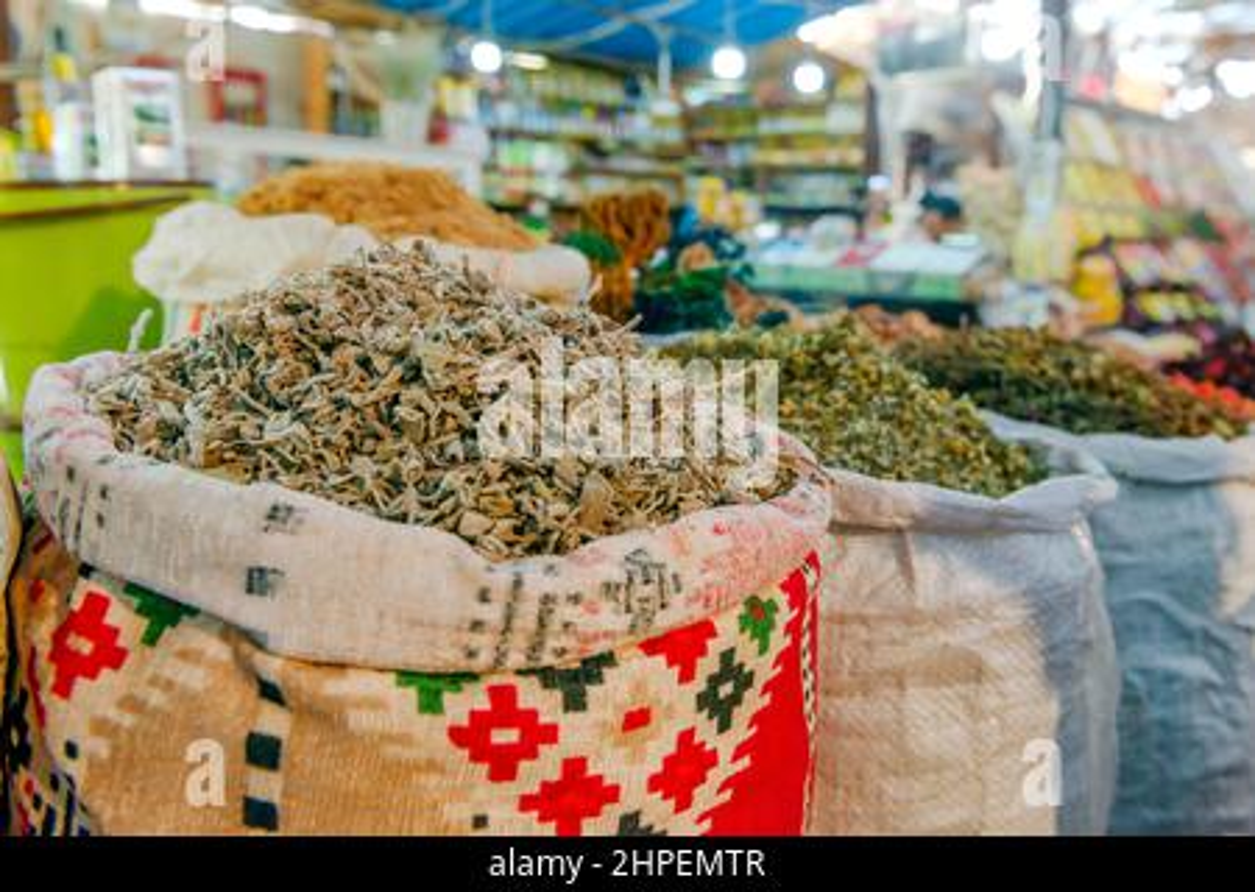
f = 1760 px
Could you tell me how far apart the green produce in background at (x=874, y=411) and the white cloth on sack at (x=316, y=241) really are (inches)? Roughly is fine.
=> 22 inches.
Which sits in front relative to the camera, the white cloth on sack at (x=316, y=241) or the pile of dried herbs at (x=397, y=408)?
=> The pile of dried herbs.
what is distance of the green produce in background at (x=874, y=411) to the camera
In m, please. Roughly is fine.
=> 1.59 metres.
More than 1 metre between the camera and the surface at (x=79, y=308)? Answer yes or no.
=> Yes.
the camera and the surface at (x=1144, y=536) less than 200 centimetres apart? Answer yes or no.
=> Yes.
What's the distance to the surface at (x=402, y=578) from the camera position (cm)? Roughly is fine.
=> 105 centimetres.
